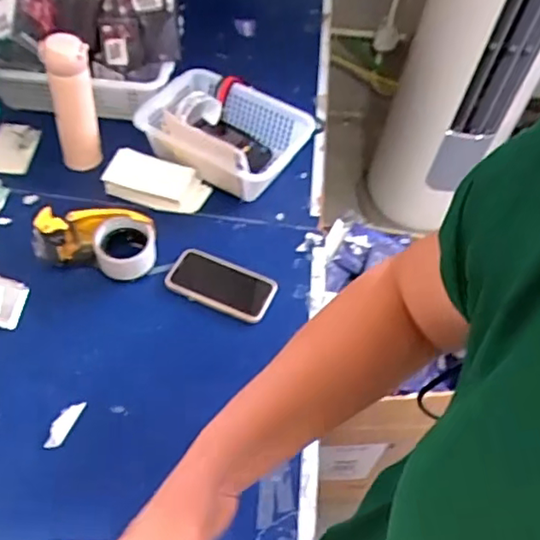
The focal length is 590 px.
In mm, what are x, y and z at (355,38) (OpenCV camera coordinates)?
(306, -843, 2206)

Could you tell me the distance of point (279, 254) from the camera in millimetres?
951

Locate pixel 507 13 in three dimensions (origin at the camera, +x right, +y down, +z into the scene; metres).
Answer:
(0.582, -0.632, 1.522)

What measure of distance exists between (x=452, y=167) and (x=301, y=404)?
1567 mm

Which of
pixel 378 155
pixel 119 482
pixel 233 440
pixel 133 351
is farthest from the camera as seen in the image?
pixel 378 155

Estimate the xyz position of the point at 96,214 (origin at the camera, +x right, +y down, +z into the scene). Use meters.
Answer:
(-0.260, -0.082, 0.877)

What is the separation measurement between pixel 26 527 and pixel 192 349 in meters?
0.30

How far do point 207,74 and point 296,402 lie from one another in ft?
2.68

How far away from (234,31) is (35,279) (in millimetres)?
827

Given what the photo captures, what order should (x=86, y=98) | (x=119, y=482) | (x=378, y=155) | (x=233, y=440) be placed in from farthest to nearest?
1. (x=378, y=155)
2. (x=86, y=98)
3. (x=119, y=482)
4. (x=233, y=440)

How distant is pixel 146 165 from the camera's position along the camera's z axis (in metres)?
1.02

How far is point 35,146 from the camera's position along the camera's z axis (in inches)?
42.92

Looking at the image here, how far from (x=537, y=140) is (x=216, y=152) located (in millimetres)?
694

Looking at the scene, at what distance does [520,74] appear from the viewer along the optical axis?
1.65 metres

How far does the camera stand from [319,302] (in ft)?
2.92

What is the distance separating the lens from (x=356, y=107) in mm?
2510

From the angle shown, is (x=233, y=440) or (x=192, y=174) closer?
(x=233, y=440)

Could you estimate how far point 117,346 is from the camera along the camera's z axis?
31.84 inches

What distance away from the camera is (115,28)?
3.355ft

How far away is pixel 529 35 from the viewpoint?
1551 millimetres

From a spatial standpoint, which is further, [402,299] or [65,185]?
[65,185]

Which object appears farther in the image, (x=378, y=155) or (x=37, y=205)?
(x=378, y=155)

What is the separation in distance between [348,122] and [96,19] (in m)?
1.69
